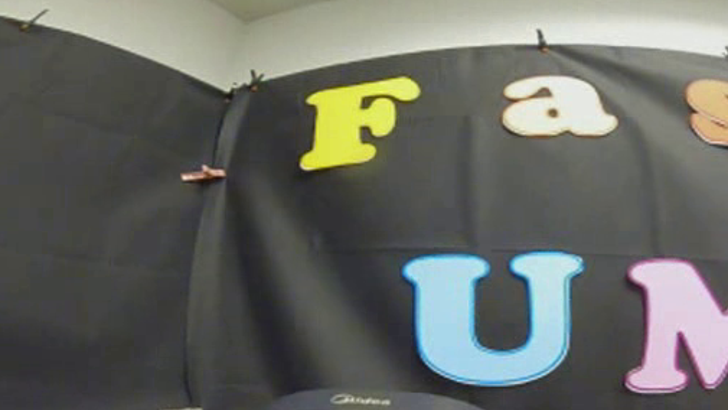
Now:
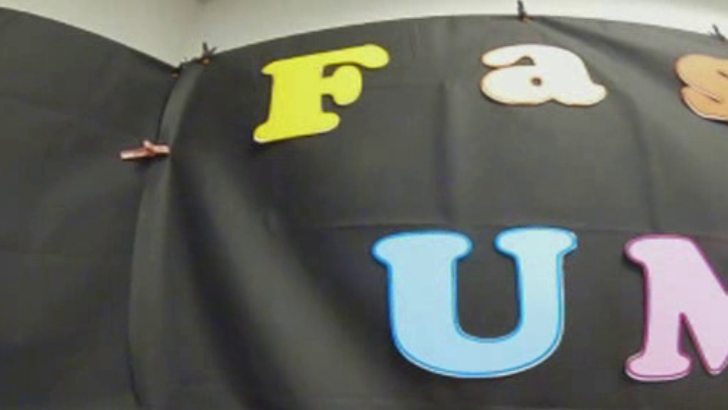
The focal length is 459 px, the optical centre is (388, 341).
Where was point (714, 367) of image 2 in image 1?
[709, 382]
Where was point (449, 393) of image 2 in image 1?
[464, 399]
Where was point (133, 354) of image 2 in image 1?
[188, 355]
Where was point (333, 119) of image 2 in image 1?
[370, 150]
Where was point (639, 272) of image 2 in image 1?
[640, 293]
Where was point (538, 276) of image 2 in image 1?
[547, 296]
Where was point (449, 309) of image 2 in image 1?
[467, 325]
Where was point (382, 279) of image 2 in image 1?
[410, 296]
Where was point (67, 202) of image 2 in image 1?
[131, 217]
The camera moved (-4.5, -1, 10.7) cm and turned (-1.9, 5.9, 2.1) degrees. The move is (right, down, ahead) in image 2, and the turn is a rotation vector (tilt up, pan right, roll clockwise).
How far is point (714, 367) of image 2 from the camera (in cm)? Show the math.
Same point in image 1: (709, 382)
Lens distortion: too large to triangulate
Depth ≈ 68.3 cm
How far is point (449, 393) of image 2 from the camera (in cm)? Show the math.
Same point in image 1: (464, 399)
Lens distortion: too large to triangulate
Depth ≈ 83.4 cm
